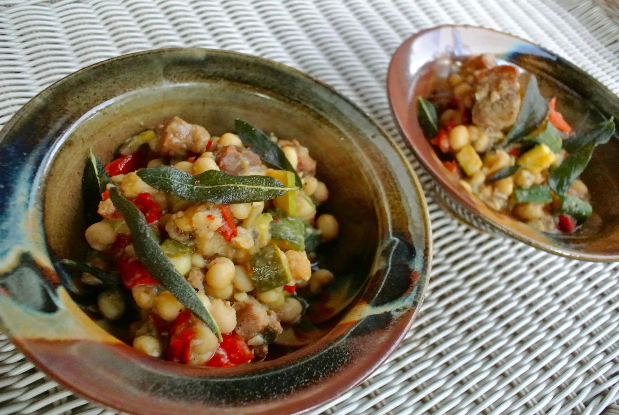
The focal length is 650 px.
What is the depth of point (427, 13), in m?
0.424
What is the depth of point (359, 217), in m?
0.287
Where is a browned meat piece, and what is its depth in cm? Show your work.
Position in the image: (496, 98)
Endpoints: (490, 129), (503, 65)
Size in the image = sqrt((503 - 490)^2 + (129 - 65)^2) = 65 px
True size: about 3.5 cm
Depth = focal length * true size / size in the image = 650 * 3.5 / 65 = 35.0 cm
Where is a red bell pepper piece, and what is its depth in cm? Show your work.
Position in the image: (181, 339)
Endpoints: (178, 362), (185, 311)
Size in the image = sqrt((185 - 178)^2 + (362 - 311)^2) = 51 px
True size: about 1.8 cm
Depth = focal length * true size / size in the image = 650 * 1.8 / 51 = 22.9 cm
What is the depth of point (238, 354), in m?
0.243
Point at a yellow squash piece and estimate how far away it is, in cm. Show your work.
Position in the image: (288, 197)
Endpoints: (280, 170), (290, 216)
Size in the image = sqrt((290 - 280)^2 + (216 - 170)^2) = 47 px
True size: about 1.9 cm
Depth = focal length * true size / size in the image = 650 * 1.9 / 47 = 26.3 cm
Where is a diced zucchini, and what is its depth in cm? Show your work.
Position in the image: (269, 268)
Endpoints: (268, 290), (270, 245)
Size in the image = sqrt((270 - 268)^2 + (290 - 245)^2) = 45 px
True size: about 1.8 cm
Depth = focal length * true size / size in the image = 650 * 1.8 / 45 = 26.0 cm
